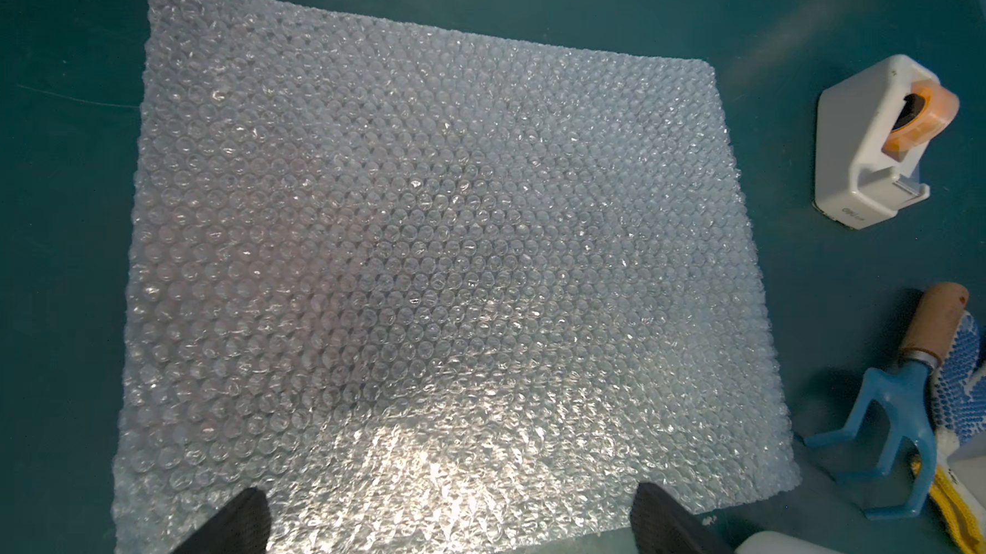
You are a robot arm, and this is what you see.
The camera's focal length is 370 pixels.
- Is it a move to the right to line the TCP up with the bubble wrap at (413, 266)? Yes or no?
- No.
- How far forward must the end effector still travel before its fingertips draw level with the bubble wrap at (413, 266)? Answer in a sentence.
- The forward distance from the fingertips along the tool axis to the bubble wrap at (413, 266) is 12.5 cm.
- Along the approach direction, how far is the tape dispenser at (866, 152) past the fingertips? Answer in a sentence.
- In the gripper's forward direction, the gap from the tips to the tape dispenser at (866, 152) measures 21.7 cm.
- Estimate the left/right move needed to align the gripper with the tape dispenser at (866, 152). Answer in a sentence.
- To line the gripper up with the tape dispenser at (866, 152), it needs to move 30.7 cm to the right.
